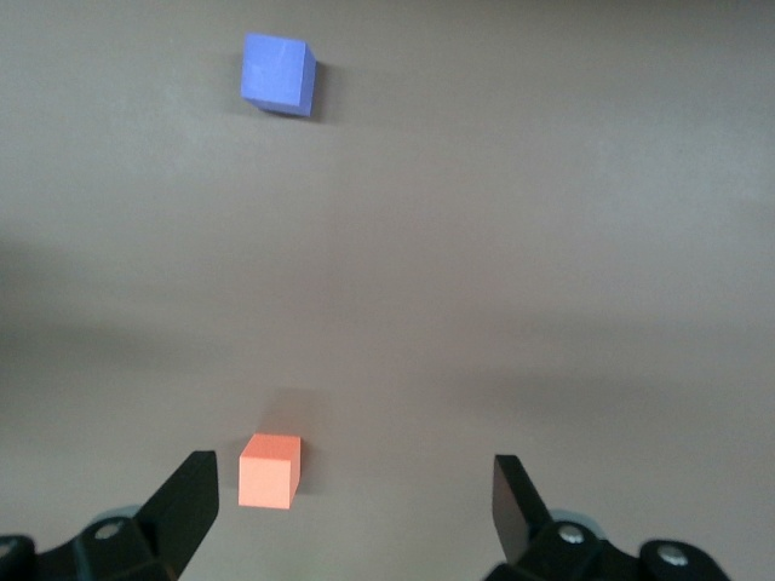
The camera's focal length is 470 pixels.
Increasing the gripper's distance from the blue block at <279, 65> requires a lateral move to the right.
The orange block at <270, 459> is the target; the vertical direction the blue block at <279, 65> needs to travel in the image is down.
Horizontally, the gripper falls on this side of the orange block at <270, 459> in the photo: right
